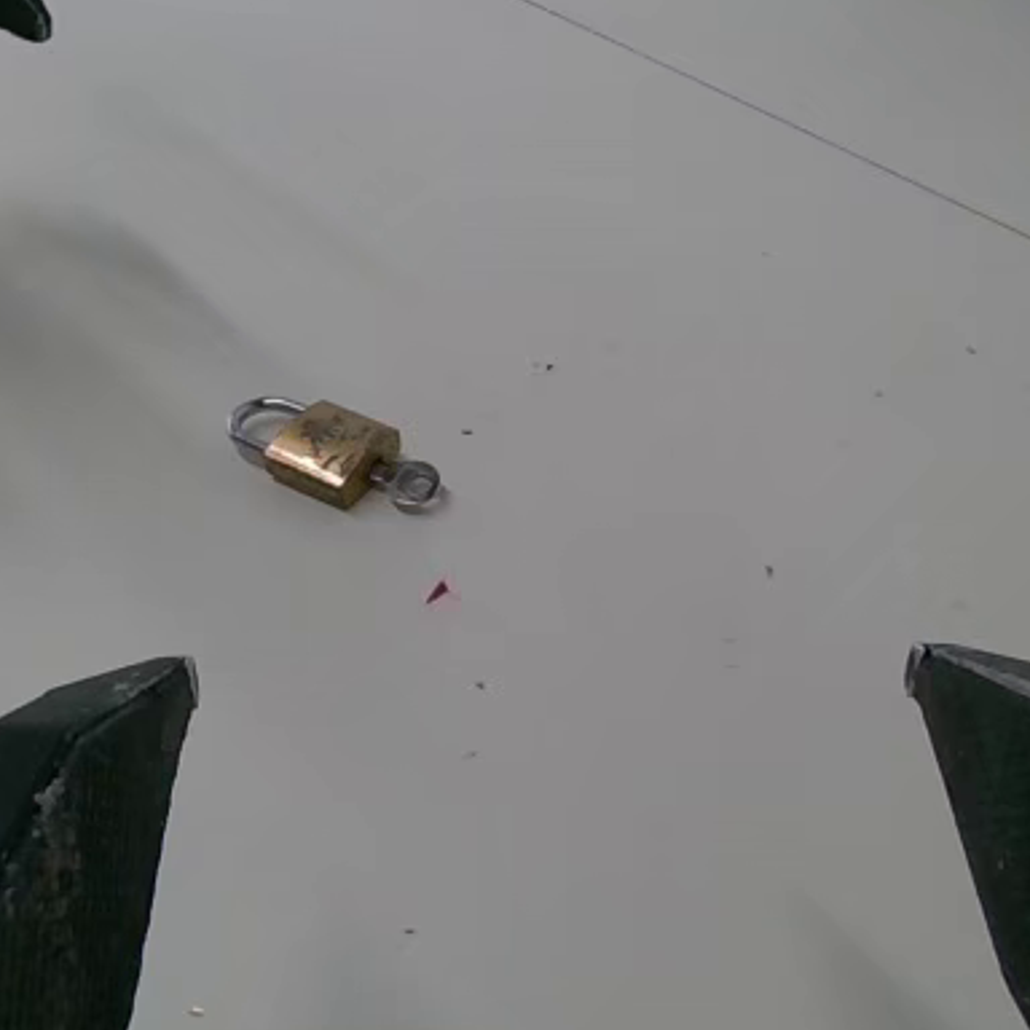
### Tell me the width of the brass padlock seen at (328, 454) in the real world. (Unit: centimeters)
The width across the brass padlock seen at (328, 454) works out to 2.0 centimeters.

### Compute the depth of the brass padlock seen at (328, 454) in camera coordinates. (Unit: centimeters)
Relative to the camera, the brass padlock seen at (328, 454) sits at a depth of 22.6 centimeters.

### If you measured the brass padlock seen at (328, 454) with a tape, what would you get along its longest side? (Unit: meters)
Tip to tip, the brass padlock seen at (328, 454) measures about 0.053 meters.

